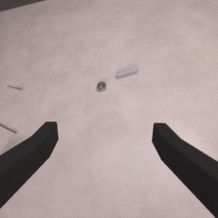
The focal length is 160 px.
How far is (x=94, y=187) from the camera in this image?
255mm

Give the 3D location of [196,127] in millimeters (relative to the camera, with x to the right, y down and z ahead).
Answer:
(145, 29, 277)

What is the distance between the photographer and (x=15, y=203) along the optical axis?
260 millimetres

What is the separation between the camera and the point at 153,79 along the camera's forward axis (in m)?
0.339

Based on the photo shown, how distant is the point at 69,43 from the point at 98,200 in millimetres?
410

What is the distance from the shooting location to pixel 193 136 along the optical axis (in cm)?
27.0

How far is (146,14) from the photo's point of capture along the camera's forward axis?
1.508 ft

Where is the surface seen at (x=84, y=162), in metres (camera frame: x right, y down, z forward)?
(-0.043, 0.090, 0.276)

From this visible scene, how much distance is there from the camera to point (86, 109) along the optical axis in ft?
1.072

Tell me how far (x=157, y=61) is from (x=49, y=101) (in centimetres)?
26.6

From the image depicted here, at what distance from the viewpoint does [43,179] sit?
27.2 cm

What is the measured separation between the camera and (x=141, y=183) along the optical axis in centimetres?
25.0

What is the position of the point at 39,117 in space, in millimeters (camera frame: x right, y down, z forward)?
(-154, 17, 335)

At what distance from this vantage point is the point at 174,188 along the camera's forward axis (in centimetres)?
24.1
